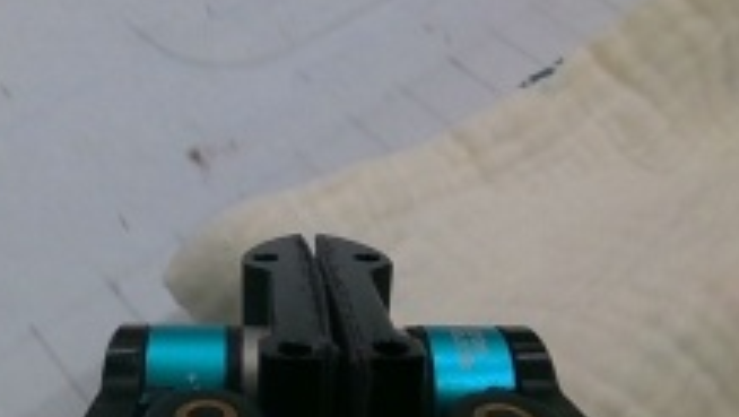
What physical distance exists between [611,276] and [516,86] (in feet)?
0.223

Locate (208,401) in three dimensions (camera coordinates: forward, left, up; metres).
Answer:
(0.071, 0.016, -0.019)

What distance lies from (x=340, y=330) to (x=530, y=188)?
111 mm

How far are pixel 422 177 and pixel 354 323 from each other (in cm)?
10.0

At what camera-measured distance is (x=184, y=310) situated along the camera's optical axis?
0.156 meters

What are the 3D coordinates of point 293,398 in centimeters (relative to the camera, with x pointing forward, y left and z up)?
(7.9, 0.8, -2.1)

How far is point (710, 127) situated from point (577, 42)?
46mm

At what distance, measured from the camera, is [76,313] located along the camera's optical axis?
0.153 meters

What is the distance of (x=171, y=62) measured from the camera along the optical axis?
0.206 m

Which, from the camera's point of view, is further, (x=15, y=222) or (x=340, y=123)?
(x=340, y=123)

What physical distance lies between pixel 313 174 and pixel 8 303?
0.080 m

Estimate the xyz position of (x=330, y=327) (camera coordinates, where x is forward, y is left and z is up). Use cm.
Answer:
(9.0, 0.5, -1.5)

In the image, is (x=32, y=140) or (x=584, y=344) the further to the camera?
(x=32, y=140)

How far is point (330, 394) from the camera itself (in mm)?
82

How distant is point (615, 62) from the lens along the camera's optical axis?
20.6 centimetres

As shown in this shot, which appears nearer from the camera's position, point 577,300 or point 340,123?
point 577,300

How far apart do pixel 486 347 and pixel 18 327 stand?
0.109m

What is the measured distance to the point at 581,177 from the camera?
7.62 inches

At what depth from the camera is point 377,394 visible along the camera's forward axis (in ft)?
0.258

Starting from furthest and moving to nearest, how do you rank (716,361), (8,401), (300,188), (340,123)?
(340,123)
(300,188)
(716,361)
(8,401)

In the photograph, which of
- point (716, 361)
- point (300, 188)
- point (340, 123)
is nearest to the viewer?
point (716, 361)

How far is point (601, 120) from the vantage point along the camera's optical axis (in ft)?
0.663

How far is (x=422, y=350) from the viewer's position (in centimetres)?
8.1
